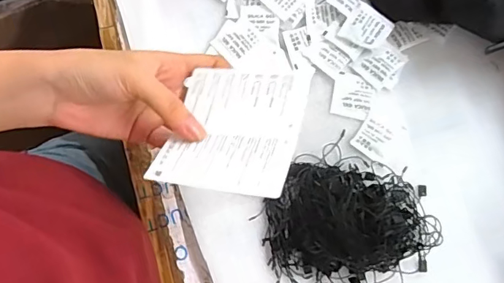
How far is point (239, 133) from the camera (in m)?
0.315
